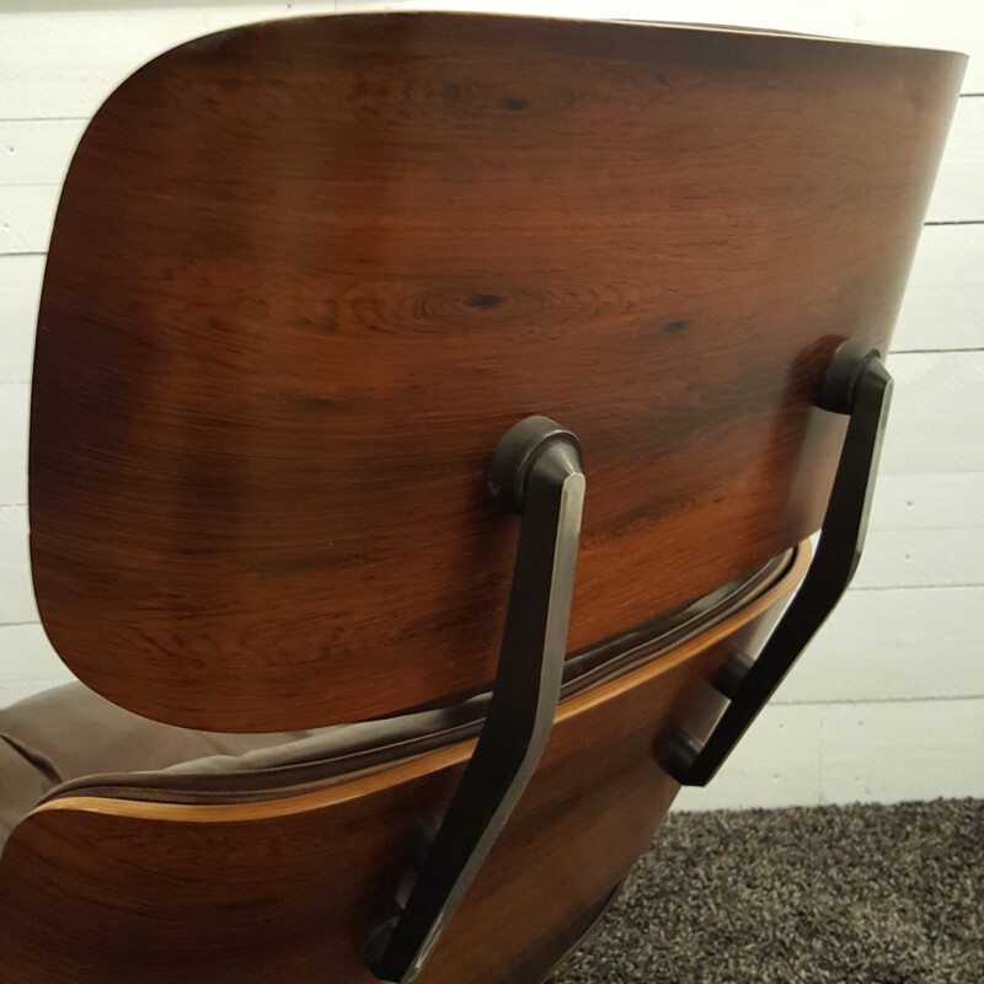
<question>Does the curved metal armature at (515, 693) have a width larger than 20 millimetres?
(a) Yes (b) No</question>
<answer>(a)</answer>
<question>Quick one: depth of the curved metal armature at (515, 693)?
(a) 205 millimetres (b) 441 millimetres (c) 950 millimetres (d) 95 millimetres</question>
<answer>(c)</answer>
